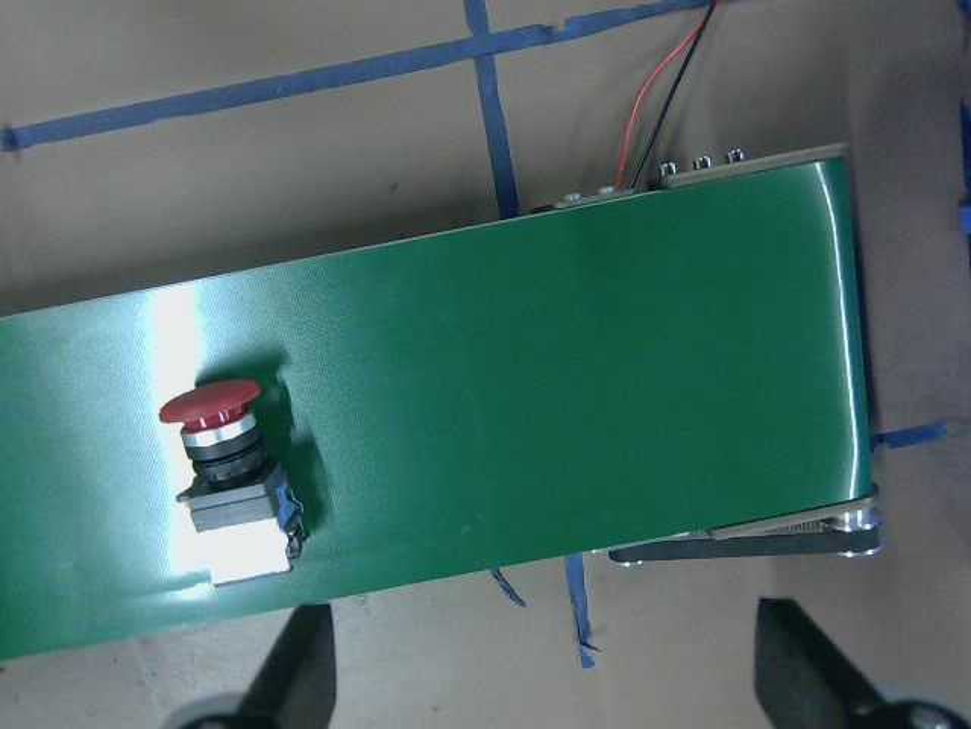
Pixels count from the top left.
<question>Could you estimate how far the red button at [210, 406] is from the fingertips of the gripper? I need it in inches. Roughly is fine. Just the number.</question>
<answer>7</answer>
